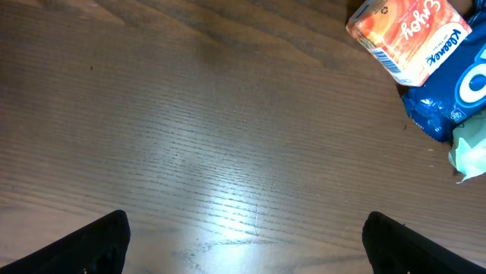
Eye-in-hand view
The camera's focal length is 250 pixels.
Question: where's the orange packet near (411,31) from the tool tip, lateral vertical and depth
Reply in plain English.
Answer: Head 4.8 inches right, 2.5 inches up and 4.8 inches forward.

Question: Should the jaws be shifted right to match up with the teal packet near (468,151)? Return a boolean.
Answer: true

Question: Quick check: fingertips to the teal packet near (468,151), along the approach axis, how far? Reply in plain English.
Answer: Looks like 4.1 inches.

